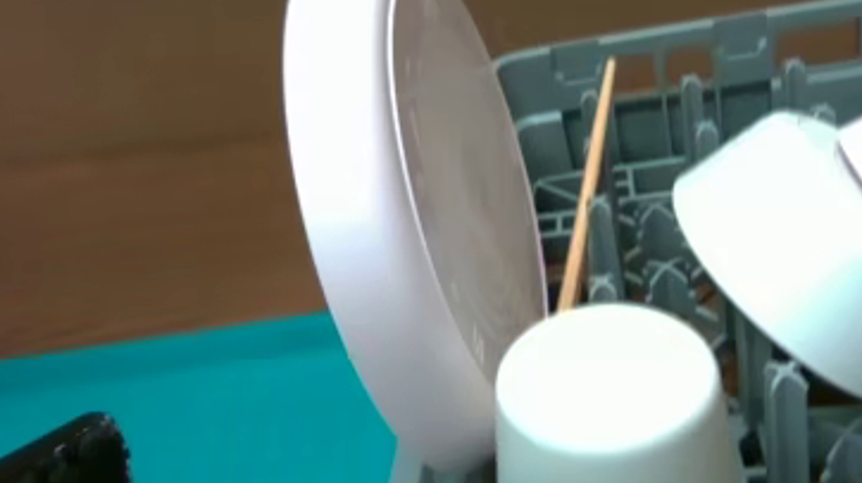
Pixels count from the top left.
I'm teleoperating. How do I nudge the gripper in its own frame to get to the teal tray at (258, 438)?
Left by 11.5 centimeters, down by 20.0 centimeters, forward by 21.4 centimeters.
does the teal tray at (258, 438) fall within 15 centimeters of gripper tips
No.
